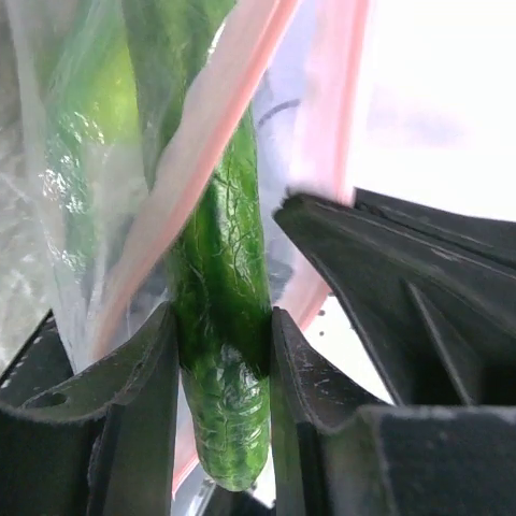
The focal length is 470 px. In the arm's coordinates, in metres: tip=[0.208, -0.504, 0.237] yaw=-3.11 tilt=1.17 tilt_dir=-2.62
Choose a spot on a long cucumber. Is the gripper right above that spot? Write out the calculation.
Long cucumber: at (225, 280)
Spot straight below the gripper: (230, 315)
Offset right in the picture ≈ -0.018 m
Offset up in the picture ≈ 0.023 m
Picture right, in the arm's axes = (cos(yaw), sin(yaw)) = (cos(-3.11), sin(-3.11)) = (-1.000, -0.032)
Picture up, in the arm's axes = (-sin(yaw), cos(yaw)) = (0.032, -1.000)
Move = offset right × picture right + offset up × picture up = -0.018 × (-1.000, -0.032) + 0.023 × (0.032, -1.000) = (0.019, -0.022) m
New position = tip + move = (0.208, -0.504) + (0.019, -0.022) = (0.227, -0.526) m
Distance to move = √(0.019² + (-0.022)²) = 0.029 m
Lined up (within 0.02 m)? 0.029 ≥ 0.02, so no
